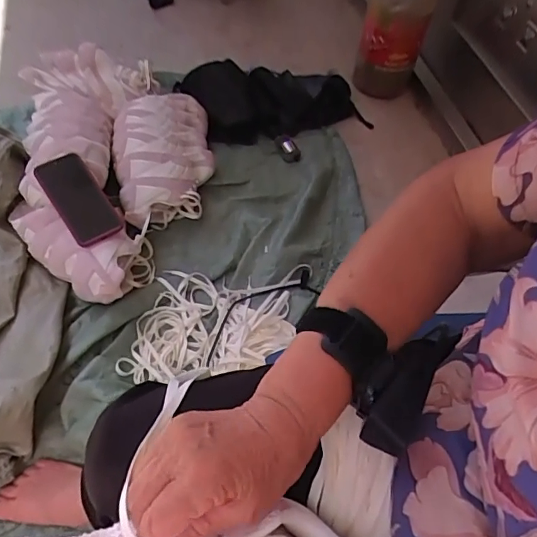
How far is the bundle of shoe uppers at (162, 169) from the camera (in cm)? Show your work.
Opposite edges: (164, 94), (164, 223)
True size ~ 28.5 cm
Apparent size = 223 - 94 = 129 px
Focal length ~ 470 px
Depth = focal length * true size / apparent size = 470 * 28.5 / 129 = 103.8 cm
